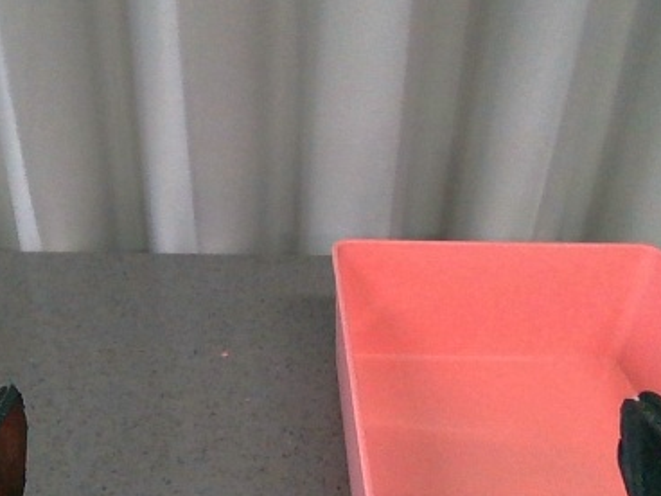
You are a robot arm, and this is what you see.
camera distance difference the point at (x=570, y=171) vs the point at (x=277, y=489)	10.2 inches
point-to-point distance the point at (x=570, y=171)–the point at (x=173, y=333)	16.1 inches
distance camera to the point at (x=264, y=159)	27.6 inches
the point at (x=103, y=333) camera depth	23.2 inches
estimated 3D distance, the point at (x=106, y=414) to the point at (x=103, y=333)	3.9 inches
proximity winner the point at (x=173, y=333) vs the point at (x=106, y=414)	The point at (x=106, y=414)
